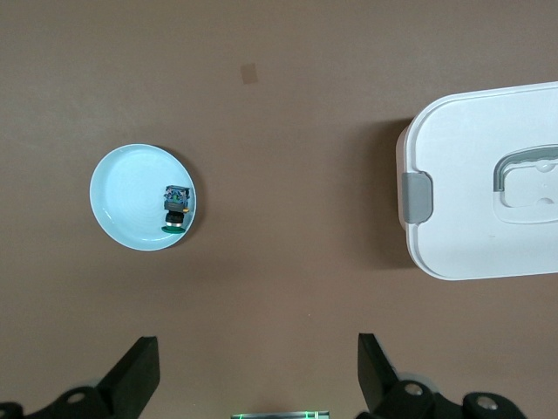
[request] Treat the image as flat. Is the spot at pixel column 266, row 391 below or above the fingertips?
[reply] Below.
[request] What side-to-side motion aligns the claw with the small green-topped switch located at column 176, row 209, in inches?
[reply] Left 7 inches.
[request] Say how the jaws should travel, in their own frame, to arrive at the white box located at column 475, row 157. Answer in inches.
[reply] Right 10 inches; up 4 inches; forward 10 inches.
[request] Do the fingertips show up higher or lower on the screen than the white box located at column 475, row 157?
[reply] Lower.
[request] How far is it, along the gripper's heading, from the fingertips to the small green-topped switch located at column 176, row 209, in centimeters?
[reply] Around 40 centimeters.
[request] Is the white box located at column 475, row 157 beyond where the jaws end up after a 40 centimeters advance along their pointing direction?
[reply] No.
